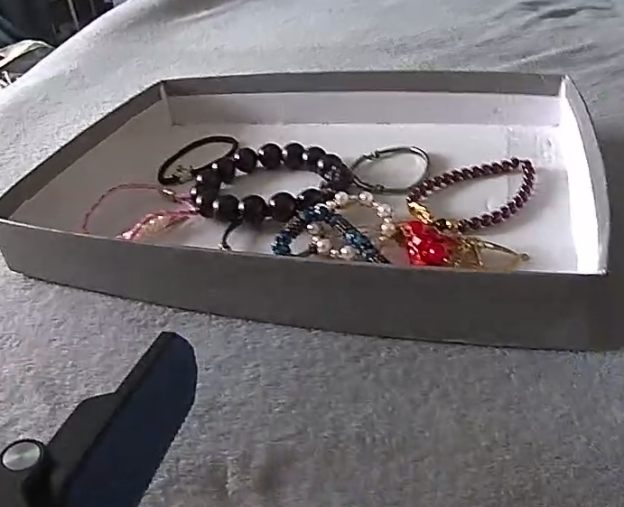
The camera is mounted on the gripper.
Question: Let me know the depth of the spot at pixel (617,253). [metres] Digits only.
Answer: 0.220

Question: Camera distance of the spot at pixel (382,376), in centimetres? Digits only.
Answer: 19.2

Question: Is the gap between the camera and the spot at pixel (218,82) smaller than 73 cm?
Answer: yes

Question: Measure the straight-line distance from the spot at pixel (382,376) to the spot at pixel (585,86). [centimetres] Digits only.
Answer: 31.8

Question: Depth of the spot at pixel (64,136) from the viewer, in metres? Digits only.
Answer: 0.429

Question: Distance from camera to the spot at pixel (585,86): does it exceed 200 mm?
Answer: yes

